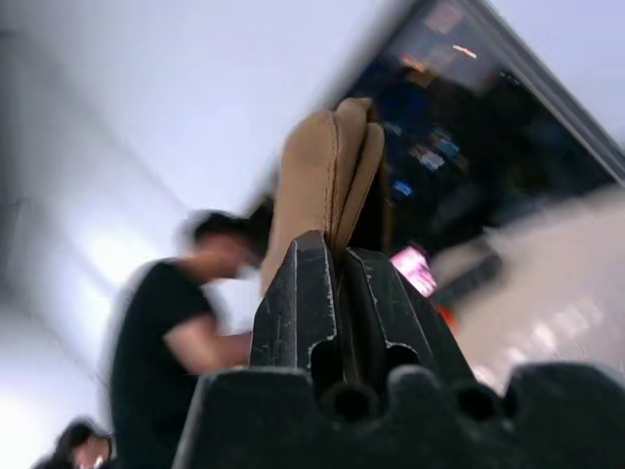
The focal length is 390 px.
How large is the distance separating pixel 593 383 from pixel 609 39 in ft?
2.809

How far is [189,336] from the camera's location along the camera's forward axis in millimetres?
883

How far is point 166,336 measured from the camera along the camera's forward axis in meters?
0.887

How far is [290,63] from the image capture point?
111.3cm

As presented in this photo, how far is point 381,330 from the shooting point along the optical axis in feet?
0.222

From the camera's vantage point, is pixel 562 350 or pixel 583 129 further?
pixel 583 129

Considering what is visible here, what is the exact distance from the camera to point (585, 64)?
0.711 m

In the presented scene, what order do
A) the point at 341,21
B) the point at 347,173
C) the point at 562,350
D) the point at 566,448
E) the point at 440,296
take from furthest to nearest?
the point at 341,21 → the point at 440,296 → the point at 562,350 → the point at 347,173 → the point at 566,448

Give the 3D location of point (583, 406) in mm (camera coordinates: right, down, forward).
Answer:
(38, 24, 52)

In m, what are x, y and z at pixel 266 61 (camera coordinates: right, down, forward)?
(-0.124, -0.517, 1.153)

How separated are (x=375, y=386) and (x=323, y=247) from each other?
0.032m

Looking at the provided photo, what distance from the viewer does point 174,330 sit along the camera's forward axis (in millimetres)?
887

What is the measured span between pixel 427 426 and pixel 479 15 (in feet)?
3.023

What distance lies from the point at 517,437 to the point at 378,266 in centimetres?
3.9

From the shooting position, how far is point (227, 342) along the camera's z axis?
888 millimetres

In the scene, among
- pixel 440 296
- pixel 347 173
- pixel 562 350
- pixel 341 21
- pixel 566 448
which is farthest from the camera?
pixel 341 21

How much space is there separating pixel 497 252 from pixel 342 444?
0.755 meters

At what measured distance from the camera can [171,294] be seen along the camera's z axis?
905 mm

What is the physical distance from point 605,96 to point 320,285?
89.8cm

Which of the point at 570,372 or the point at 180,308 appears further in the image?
the point at 180,308

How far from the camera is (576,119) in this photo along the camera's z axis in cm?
77.3

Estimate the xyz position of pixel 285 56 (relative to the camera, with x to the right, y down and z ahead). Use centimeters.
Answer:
(-6.3, -51.3, 111.0)

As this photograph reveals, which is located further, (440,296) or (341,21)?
(341,21)
